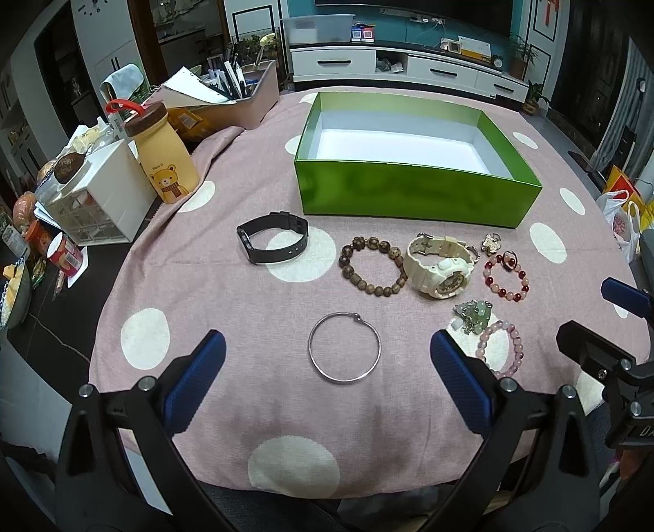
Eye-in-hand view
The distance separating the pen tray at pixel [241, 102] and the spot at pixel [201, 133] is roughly 9.2 cm.
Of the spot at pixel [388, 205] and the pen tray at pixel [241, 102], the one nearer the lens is the spot at pixel [388, 205].
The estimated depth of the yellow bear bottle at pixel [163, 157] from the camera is 25.8 cm.
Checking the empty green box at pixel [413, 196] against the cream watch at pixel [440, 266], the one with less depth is the cream watch.
